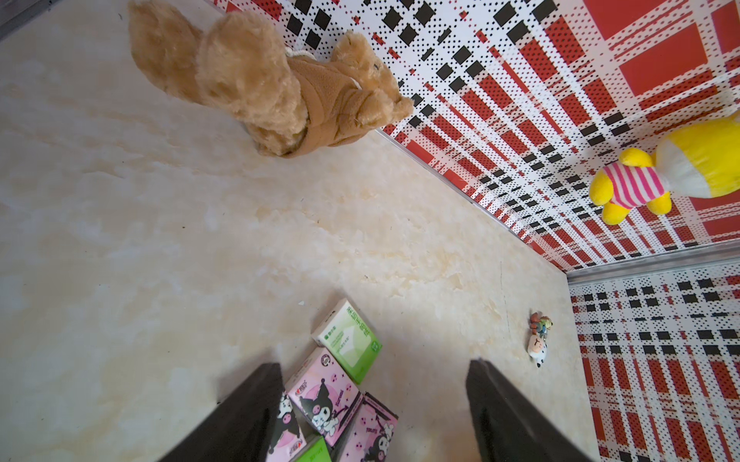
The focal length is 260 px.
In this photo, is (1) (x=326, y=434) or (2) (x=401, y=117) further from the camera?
(2) (x=401, y=117)

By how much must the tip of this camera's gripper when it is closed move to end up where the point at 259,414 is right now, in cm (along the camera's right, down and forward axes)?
(-3.6, 0.4, -1.4)

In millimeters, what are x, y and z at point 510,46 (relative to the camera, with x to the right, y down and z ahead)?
(200, -248, 376)

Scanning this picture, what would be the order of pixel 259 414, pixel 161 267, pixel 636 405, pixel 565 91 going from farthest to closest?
pixel 636 405
pixel 565 91
pixel 161 267
pixel 259 414

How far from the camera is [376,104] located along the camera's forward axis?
28.3 cm

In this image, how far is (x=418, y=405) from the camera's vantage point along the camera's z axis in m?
0.358

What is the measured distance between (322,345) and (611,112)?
0.560 m

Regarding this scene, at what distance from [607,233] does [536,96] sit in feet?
1.584

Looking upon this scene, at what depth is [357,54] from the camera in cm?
33.8

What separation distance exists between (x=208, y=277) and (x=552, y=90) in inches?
21.40

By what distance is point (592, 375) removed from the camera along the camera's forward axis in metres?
0.735

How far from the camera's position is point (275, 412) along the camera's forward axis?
0.317ft

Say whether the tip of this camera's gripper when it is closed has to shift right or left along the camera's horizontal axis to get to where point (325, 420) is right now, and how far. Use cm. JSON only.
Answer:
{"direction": "left", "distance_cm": 4.8}

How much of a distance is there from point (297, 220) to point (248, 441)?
276 mm

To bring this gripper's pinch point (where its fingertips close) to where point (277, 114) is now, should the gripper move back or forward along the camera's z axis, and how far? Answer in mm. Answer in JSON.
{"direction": "forward", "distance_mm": 138}

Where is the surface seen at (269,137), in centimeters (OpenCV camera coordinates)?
(-11.8, -9.6, 29.5)

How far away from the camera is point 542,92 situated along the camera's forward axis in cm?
42.2

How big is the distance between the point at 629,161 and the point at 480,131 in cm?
23.3

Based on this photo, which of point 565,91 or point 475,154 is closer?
point 565,91

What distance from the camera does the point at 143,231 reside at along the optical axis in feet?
0.793

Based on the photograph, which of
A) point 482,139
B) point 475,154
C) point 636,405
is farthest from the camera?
point 636,405

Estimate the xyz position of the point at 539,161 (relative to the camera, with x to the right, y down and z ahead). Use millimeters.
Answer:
(346, -131, 542)

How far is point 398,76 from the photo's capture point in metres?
0.446

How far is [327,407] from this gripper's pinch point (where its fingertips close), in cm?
21.3

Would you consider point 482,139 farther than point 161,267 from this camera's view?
Yes

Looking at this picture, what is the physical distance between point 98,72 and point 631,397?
3.820ft

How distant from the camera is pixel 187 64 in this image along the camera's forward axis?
23.5cm
